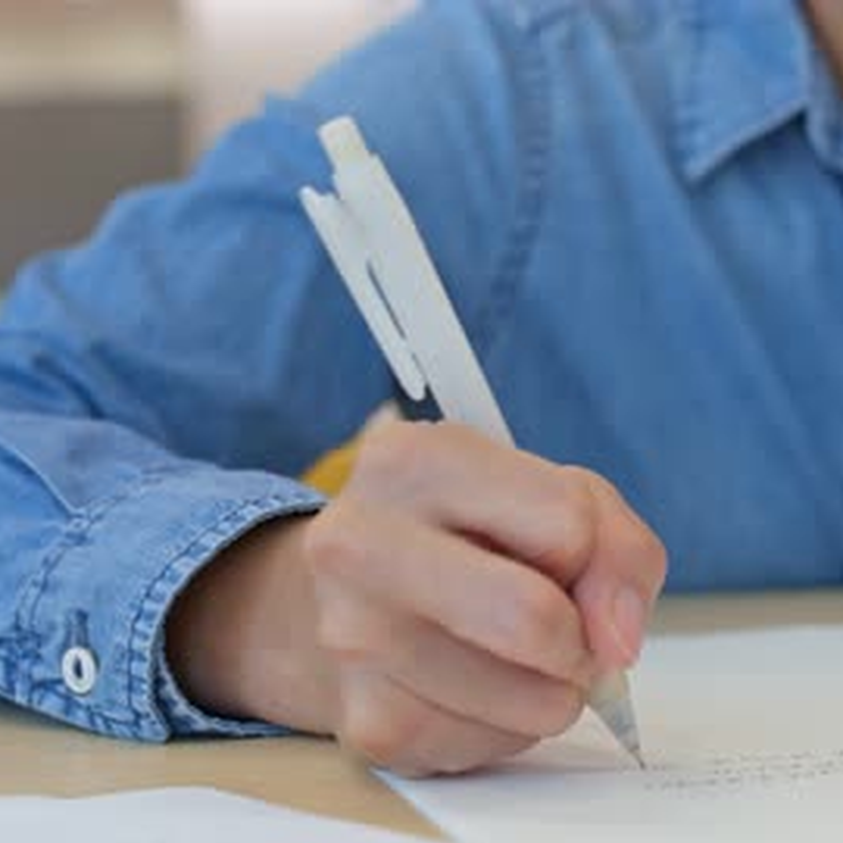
Next: the pen clip or the point at <757, 60>, which is closer to the camera? Reply in plain English. In this photo, of the pen clip and the point at <757, 60>, the one closer to the camera is the pen clip.
Is the point at <616, 619> nearer the camera than the point at <828, 469> is? yep
Depth of the white pen at pixel <419, 320> from the viewer? Reply in plain English. From the lens, the white pen at pixel <419, 320> is about 674mm away.
Give the depth of the shirt cuff at pixel <135, 601> relative to the camera. Reply in plain English. The distance between the lens and the shirt cuff at pixel <135, 601> is 740mm.
What depth would a depth sensor at the camera report for the point at <473, 460>? Reply in plain English. In camera coordinates, the point at <473, 460> has a depth of 656mm.
